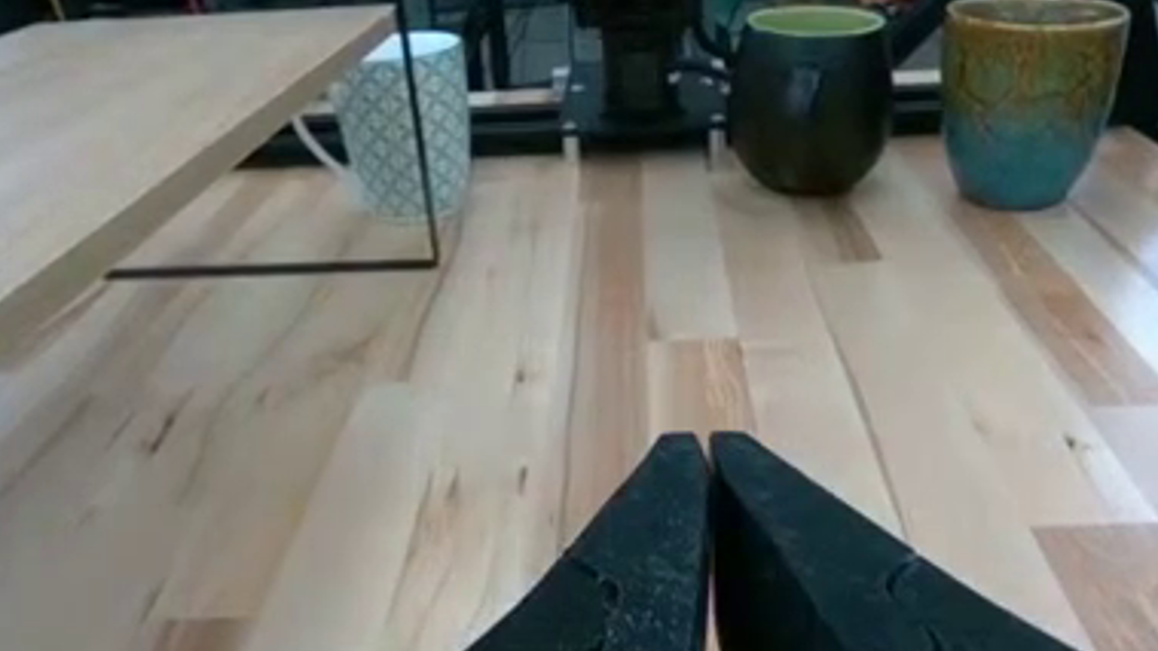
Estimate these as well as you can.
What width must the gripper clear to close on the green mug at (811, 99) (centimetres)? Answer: about 10cm
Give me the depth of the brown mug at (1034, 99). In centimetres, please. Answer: about 57cm
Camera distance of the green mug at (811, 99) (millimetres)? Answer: about 620mm
